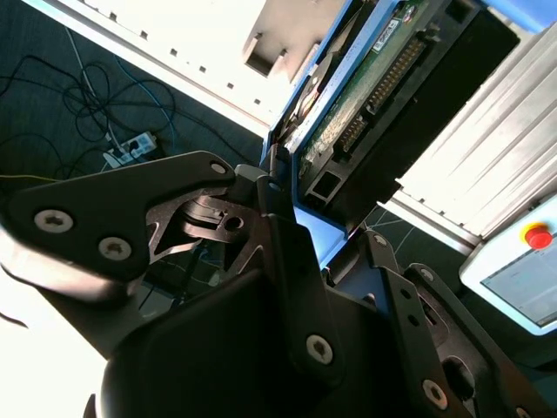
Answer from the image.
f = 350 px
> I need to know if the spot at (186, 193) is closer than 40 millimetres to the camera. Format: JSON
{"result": false}
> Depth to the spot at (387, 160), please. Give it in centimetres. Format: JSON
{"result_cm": 12.3}
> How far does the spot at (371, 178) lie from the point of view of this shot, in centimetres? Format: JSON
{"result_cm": 12.7}
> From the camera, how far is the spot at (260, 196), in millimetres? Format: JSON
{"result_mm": 110}
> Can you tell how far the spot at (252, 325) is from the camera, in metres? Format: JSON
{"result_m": 0.071}
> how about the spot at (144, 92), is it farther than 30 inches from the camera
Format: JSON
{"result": true}
